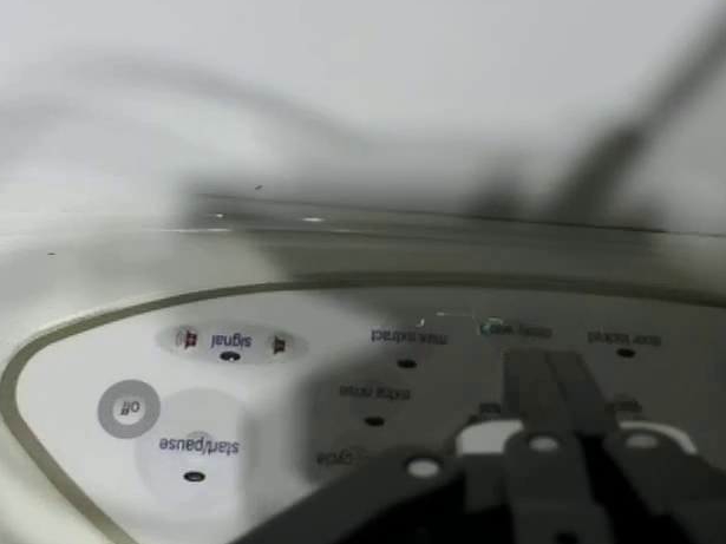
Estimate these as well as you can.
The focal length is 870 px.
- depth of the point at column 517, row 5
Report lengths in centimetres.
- Depth: 25.9 centimetres.
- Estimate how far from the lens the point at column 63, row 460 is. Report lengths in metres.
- 0.255 metres or so.
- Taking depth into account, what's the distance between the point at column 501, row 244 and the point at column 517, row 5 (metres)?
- Roughly 0.082 metres.
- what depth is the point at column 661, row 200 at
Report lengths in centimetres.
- Close to 29.9 centimetres.
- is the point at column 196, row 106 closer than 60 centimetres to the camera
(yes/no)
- yes
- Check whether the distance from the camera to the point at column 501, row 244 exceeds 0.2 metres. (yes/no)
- yes
